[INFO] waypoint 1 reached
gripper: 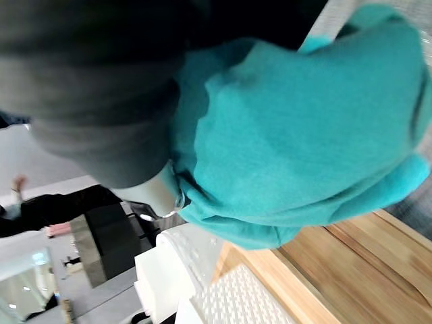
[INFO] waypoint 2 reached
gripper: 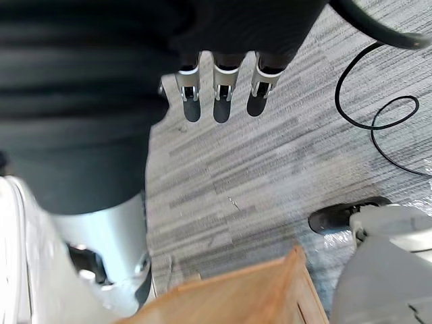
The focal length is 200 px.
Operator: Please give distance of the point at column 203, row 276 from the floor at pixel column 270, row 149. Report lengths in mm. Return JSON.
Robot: {"value_mm": 477}
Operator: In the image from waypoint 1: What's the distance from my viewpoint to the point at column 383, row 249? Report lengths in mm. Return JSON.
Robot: {"value_mm": 367}
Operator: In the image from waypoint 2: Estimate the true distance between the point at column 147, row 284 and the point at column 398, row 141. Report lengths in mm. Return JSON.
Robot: {"value_mm": 637}
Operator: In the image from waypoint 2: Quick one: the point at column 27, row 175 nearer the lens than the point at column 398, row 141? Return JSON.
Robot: {"value": true}
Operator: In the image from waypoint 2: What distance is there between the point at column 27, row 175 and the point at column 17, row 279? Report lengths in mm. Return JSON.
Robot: {"value_mm": 659}
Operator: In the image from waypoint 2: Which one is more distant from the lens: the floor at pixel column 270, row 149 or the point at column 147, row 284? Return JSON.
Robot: {"value": "floor at pixel column 270, row 149"}
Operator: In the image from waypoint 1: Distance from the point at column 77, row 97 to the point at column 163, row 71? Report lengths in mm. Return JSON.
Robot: {"value_mm": 34}
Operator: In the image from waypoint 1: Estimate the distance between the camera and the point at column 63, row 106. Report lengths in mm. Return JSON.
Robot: {"value_mm": 68}
